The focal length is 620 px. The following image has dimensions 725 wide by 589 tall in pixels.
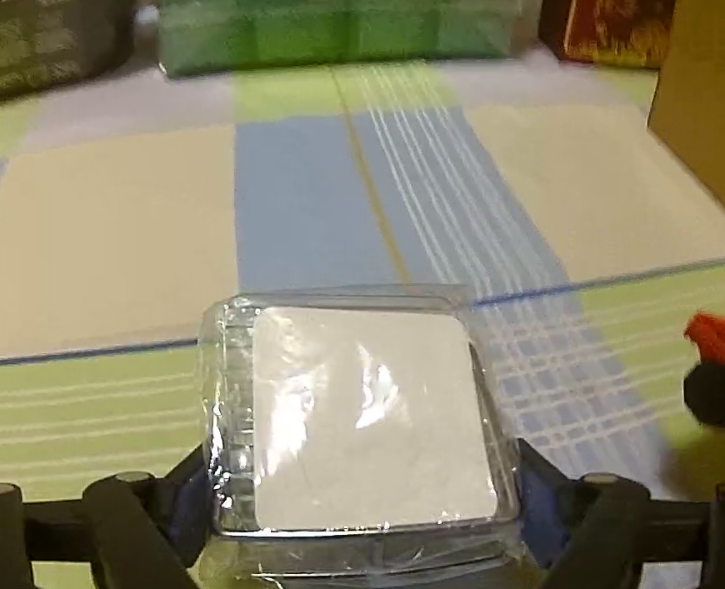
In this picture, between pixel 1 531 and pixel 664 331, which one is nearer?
pixel 1 531

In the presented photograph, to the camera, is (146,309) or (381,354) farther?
(146,309)

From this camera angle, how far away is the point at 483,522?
11.6 cm

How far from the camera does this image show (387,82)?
1.362ft

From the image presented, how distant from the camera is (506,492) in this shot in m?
0.121

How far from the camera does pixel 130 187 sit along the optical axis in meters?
0.311

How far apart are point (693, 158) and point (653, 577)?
0.915ft

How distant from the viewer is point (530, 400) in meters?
0.221

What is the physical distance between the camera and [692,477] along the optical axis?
7.59 inches

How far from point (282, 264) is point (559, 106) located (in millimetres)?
250

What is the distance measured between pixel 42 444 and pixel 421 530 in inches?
5.77

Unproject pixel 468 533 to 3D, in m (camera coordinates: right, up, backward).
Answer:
(0.021, -0.048, -0.117)

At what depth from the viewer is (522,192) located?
323mm

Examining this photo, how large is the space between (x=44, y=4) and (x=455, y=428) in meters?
0.391

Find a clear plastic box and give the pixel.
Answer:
[365,419]

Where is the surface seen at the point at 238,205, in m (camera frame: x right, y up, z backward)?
(-0.061, 0.044, -0.301)

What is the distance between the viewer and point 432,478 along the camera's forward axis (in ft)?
0.404

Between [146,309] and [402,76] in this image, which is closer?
[146,309]
